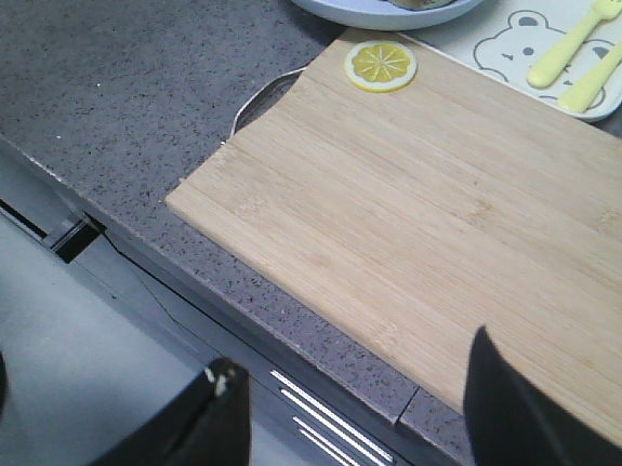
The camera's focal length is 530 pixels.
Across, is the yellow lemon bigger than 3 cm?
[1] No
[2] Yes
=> 2
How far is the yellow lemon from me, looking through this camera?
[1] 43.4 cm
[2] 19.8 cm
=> 1
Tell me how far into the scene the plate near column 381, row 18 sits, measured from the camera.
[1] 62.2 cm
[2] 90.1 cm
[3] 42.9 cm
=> 3
